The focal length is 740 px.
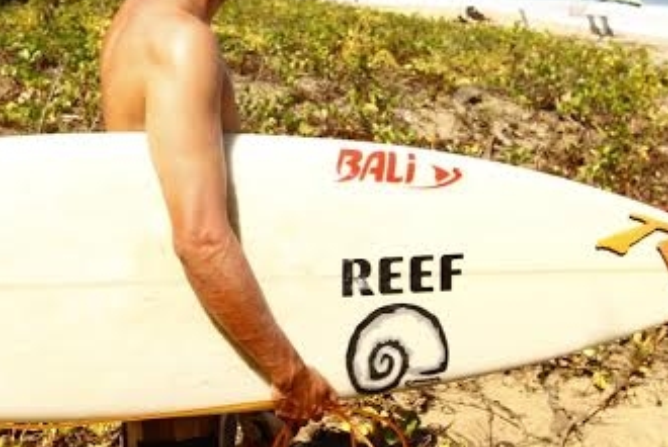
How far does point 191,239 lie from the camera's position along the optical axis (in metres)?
1.48

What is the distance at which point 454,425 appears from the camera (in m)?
3.19

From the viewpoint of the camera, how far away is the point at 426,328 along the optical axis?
2.25m

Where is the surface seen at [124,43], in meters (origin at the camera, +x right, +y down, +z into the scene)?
(-0.48, -0.41, 1.62)

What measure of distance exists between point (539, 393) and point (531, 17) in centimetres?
3077

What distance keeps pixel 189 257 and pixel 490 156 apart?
4424mm

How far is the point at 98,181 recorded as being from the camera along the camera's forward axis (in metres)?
1.89

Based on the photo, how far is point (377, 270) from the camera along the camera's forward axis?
2167 mm

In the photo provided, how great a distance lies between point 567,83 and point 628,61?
7.27 ft

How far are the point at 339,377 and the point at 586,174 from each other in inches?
143

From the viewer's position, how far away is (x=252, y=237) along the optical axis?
202 cm

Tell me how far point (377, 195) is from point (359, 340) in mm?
419

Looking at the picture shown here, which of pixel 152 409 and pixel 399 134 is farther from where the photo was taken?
pixel 399 134

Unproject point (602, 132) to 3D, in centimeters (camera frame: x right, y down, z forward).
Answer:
(223, -80, 656)

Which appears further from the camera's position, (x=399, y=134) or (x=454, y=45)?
(x=454, y=45)

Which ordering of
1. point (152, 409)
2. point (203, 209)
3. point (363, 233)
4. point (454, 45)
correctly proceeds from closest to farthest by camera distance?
point (203, 209) → point (152, 409) → point (363, 233) → point (454, 45)

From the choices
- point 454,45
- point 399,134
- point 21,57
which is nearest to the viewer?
point 399,134

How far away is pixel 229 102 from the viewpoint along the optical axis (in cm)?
177

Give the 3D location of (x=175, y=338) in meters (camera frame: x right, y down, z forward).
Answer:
(-0.41, 0.29, 1.89)

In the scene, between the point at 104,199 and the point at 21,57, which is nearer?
the point at 104,199

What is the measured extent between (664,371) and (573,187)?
1.55 m

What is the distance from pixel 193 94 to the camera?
4.81 ft

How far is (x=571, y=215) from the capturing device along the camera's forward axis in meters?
2.49
